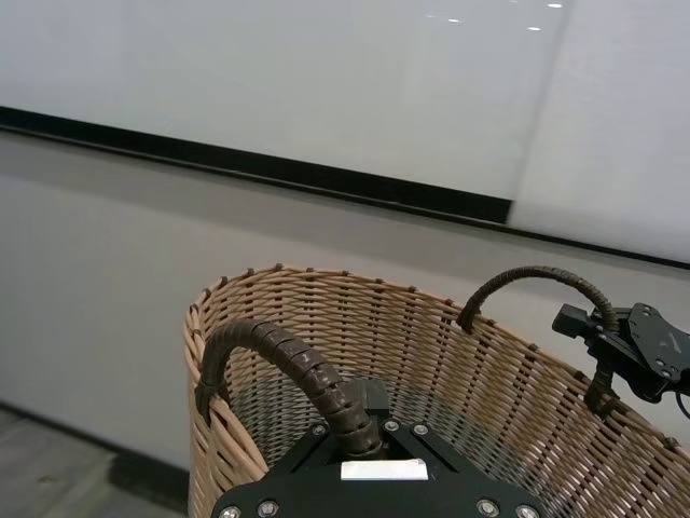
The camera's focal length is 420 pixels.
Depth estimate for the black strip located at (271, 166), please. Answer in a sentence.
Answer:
The black strip located at (271, 166) appears at a camera distance of 33.4 inches.
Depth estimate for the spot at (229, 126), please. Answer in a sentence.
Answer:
The spot at (229, 126) appears at a camera distance of 33.2 inches.
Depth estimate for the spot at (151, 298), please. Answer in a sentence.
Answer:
The spot at (151, 298) appears at a camera distance of 42.9 inches.
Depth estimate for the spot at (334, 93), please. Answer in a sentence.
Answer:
The spot at (334, 93) appears at a camera distance of 30.1 inches.
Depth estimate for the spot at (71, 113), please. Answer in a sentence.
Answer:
The spot at (71, 113) appears at a camera distance of 36.7 inches.
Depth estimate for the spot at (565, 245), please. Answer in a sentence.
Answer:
The spot at (565, 245) appears at a camera distance of 30.5 inches.
